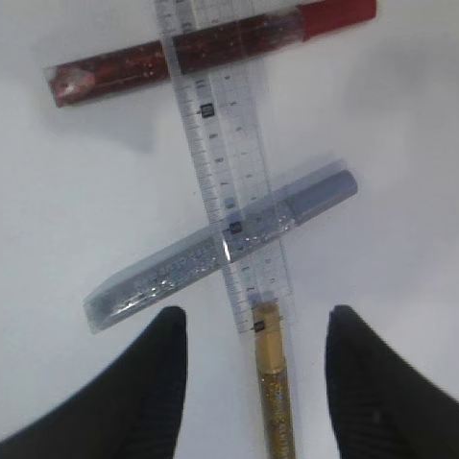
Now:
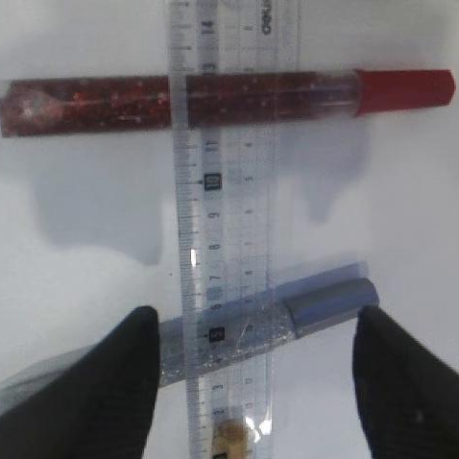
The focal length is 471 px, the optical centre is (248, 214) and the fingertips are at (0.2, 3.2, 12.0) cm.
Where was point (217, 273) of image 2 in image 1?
[225, 180]
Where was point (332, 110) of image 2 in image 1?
[285, 39]
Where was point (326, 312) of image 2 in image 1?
[318, 199]
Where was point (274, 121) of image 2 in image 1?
[242, 57]
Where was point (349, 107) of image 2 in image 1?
[296, 34]
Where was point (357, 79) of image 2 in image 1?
[299, 12]
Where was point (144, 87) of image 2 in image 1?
[145, 51]
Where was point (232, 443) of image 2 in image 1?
[267, 314]
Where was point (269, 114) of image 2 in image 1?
[237, 52]
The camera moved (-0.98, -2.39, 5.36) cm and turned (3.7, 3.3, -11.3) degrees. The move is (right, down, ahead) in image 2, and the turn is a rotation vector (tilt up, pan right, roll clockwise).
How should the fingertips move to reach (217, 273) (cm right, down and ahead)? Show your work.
Match in image 1: (225, 180)
Lens distortion: small
Corrected for the turn = (225, 180) rotated by (-3.7, -3.3, 11.3) degrees = (202, 204)
Shift in y = 204 - 273 = -69 px
Pixels from centre = 204 - 214 = -10 px
Depth = (focal length * move down - pixels from centre * move ahead) / shift = (471 * (-2.39) - (-10) * 5.36) / (-69) = (-1125.69 - (-53.6)) / (-69) = -1072.09 / (-69) = 15.5 cm
Right of the camera = (x - centre x) * depth / focal length = (217 - 248) * 15.5 / 471 = -1.0 cm
Down from the camera = (y - centre y) * depth / focal length = (273 - 214) * 15.5 / 471 = 1.9 cm
From the fingertips = (right, down, depth) - fingertips = (-1.0, 1.9, 15.5) - (0.2, 3.2, 12.0) = (-1.2, -1.3, 3.5) cm
Is that point where the fingertips would close? no
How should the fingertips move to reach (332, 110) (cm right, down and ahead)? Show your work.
Match in image 1: (285, 39)
Lens distortion: small
Corrected for the turn = (285, 39) rotated by (-3.7, -3.3, 11.3) degrees = (287, 81)
Shift in x = 287 - 332 = -45 px
Pixels from centre = 287 - 248 = 39 px
Depth = (focal length * move right - pixels from centre * move ahead) / shift = (471 * (-0.98) - 39 * 5.36) / (-45) = (-461.58 - 209.04) / (-45) = -670.62 / (-45) = 14.9 cm
Right of the camera = (x - centre x) * depth / focal length = (332 - 248) * 14.9 / 471 = 2.7 cm
Down from the camera = (y - centre y) * depth / focal length = (110 - 214) * 14.9 / 471 = -3.3 cm
From the fingertips = (right, down, depth) - fingertips = (2.7, -3.3, 14.9) - (0.2, 3.2, 12.0) = (2.5, -6.5, 2.9) cm
Is that point where the fingertips would close? no
